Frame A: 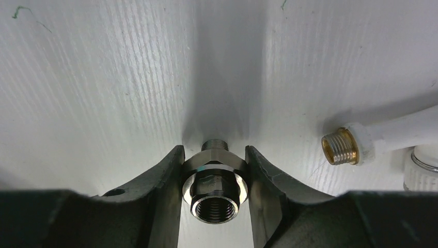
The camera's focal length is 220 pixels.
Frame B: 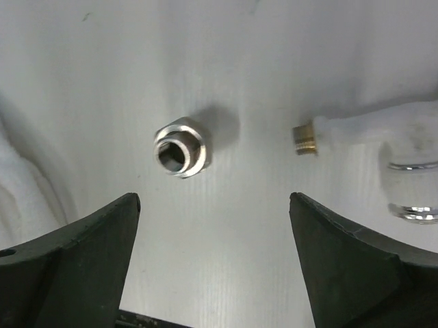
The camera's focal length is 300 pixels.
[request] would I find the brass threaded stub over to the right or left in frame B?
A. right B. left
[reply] A. right
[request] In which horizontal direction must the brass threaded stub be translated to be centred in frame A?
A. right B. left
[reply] B. left
